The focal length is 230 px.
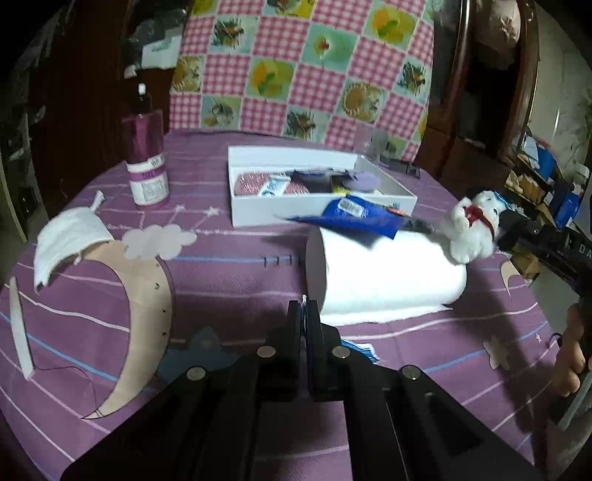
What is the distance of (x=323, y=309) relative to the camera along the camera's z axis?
0.15 m

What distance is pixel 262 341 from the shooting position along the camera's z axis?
152 millimetres

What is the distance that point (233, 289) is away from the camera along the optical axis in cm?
18.3

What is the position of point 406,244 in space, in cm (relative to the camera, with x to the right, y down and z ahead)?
(8.2, -0.3, 16.3)

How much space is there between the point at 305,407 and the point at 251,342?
0.194 feet

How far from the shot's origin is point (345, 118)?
53.8 cm

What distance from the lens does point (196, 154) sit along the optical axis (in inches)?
16.96

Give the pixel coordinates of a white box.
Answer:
[318,211]

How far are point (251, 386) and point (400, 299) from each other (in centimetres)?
12.8

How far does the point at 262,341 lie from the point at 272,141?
0.53 m

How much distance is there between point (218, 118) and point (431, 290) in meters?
0.65

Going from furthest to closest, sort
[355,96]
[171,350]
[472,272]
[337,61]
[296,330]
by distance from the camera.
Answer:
[355,96]
[337,61]
[472,272]
[171,350]
[296,330]

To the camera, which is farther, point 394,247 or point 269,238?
point 269,238

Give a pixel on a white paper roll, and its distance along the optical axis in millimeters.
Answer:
(385, 274), 147 millimeters

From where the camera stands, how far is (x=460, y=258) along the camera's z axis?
0.16 meters

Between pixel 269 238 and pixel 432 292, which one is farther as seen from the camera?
pixel 269 238

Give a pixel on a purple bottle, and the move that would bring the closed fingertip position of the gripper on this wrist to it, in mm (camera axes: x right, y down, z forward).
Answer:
[146,163], offset (-188, -138, 84)

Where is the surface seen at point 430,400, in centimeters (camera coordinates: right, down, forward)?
(4.2, 4.9, 5.2)

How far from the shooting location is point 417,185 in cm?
47.7

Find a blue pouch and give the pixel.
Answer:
(355,218)

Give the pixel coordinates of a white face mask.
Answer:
[65,241]

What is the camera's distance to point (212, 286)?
181 millimetres
